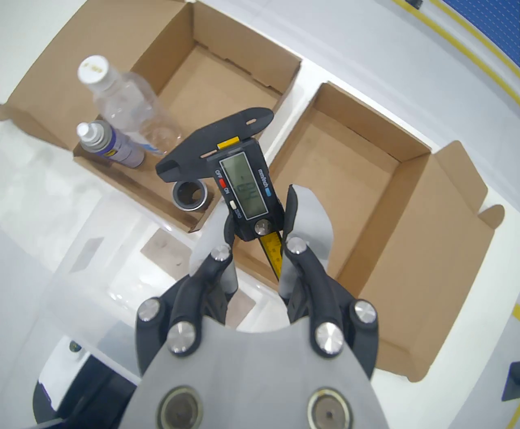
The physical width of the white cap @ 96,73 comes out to 3.2 centimeters.
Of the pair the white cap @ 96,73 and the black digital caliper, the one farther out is the white cap.
